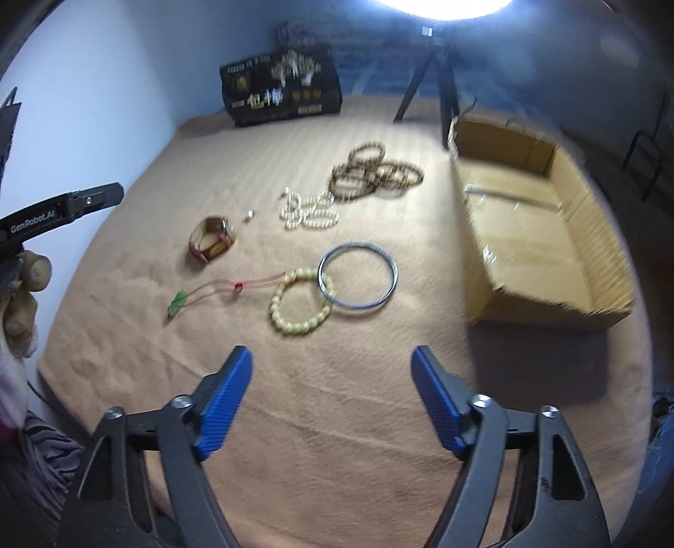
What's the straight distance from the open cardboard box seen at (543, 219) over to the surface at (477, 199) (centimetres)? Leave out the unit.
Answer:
9.2
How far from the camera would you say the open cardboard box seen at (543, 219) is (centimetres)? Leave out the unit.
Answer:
22.7
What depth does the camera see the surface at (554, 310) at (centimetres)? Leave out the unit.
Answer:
12.4
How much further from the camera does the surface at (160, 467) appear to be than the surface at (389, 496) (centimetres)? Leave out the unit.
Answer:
2.4
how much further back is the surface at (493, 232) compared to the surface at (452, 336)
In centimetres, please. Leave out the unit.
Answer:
3.8
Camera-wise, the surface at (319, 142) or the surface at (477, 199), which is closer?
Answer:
surface at (477, 199)
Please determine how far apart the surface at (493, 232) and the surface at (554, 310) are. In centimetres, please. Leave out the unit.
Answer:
12.7
